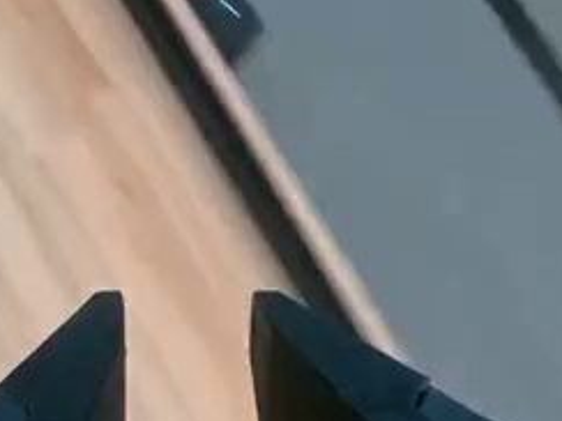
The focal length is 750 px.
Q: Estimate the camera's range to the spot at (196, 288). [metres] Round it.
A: About 0.49 metres
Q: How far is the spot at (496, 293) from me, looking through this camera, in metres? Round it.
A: About 1.53 metres
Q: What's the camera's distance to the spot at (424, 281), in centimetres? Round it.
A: About 148 centimetres
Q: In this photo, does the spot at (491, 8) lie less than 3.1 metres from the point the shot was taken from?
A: Yes
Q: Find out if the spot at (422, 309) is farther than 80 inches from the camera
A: No
